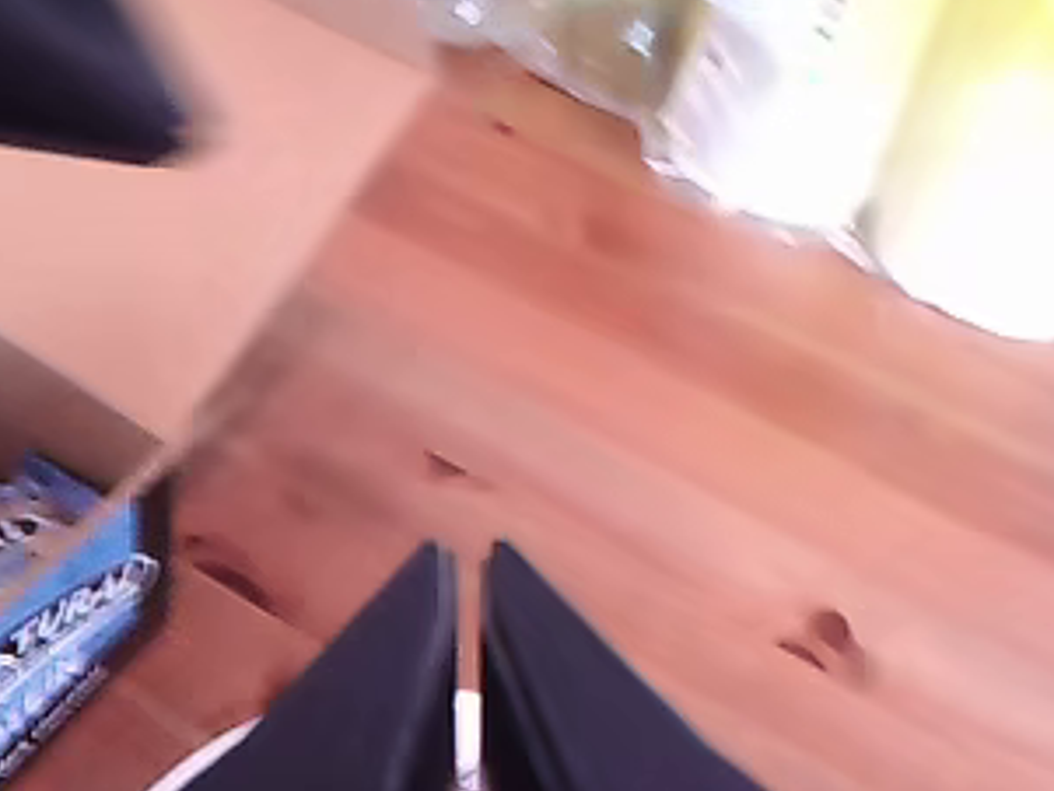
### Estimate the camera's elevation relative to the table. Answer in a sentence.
The camera is 43.5 centimetres above the table.

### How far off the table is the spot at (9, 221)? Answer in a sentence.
Measured up from the table, the spot at (9, 221) is at 10.7 centimetres.

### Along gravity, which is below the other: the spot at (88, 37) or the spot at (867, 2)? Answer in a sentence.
The one that's lower is the spot at (867, 2).

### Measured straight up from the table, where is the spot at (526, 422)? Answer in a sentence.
Relative to the table, the height of the spot at (526, 422) is 0.0 centimetres.

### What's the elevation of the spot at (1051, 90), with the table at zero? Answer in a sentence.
Relative to the table, the height of the spot at (1051, 90) is 11.9 centimetres.

